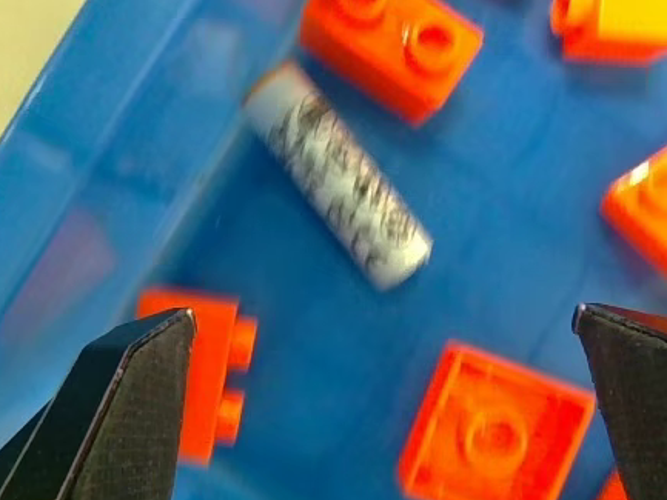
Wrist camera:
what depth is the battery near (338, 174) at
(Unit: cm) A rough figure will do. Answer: 12 centimeters
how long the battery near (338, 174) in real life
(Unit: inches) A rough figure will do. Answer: 2 inches
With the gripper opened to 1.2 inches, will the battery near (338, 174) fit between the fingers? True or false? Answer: true
